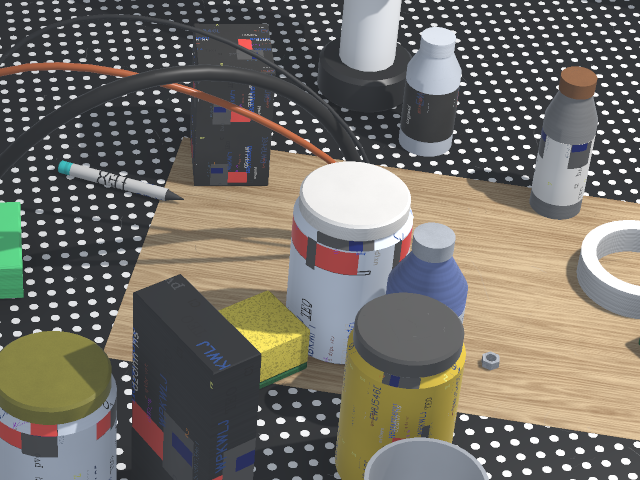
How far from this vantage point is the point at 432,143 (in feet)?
5.292

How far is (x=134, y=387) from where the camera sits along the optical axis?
4.015 feet

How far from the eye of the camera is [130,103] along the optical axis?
165.4 centimetres

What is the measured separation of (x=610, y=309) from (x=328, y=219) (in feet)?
0.930

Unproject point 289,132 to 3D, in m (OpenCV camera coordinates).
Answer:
(-0.023, -0.082, 1.388)

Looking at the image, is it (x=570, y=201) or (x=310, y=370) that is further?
(x=570, y=201)

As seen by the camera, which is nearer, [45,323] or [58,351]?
[58,351]

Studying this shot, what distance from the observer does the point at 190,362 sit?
1.140 m

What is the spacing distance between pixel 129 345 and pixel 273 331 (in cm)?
11.8

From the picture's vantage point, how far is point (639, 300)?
145.1cm

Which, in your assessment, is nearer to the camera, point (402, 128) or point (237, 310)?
point (237, 310)

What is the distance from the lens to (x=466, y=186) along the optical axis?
1.589 meters

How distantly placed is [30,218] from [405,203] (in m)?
0.350

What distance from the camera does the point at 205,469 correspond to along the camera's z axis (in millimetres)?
1174

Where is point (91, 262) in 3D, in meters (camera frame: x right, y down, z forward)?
(-0.185, 0.018, 1.471)

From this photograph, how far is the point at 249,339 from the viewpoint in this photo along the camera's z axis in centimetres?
134.9

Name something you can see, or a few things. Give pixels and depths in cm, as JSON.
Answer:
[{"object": "jar", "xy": [344, 249], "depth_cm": 131.9}]

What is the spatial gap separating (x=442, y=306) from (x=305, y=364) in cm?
17.4
